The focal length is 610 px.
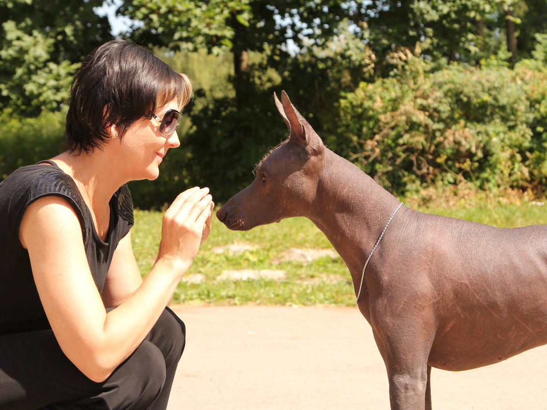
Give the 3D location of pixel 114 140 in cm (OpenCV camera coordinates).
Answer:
(-59, -24, 225)

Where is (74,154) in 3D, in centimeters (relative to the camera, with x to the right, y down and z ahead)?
(-77, -20, 234)

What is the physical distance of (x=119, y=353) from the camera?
1.99 meters

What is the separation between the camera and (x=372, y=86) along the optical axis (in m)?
11.9

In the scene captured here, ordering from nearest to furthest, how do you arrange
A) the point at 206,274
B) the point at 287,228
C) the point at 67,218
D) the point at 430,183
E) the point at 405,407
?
1. the point at 67,218
2. the point at 405,407
3. the point at 206,274
4. the point at 287,228
5. the point at 430,183

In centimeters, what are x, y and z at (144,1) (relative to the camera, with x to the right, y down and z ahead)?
(-213, -337, 1002)

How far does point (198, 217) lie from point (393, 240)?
32.5 inches

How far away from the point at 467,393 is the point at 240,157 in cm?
1063

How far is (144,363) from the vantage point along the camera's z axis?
90.4 inches

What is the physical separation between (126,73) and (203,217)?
23.4 inches

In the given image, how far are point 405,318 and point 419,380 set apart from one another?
0.25m

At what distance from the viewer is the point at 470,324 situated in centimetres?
248

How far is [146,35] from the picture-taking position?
1341 cm

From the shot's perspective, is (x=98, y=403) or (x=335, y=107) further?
(x=335, y=107)

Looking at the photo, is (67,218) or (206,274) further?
(206,274)

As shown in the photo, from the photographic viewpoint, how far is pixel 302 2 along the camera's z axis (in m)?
12.1

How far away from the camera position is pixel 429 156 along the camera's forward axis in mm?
11414

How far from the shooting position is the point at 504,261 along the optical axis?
2.46 metres

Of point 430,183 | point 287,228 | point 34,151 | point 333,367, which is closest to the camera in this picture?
point 333,367

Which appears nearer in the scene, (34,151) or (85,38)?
(85,38)

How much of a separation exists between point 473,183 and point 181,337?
951 centimetres

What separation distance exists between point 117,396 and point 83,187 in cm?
79

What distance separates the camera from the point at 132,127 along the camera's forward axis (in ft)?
7.35
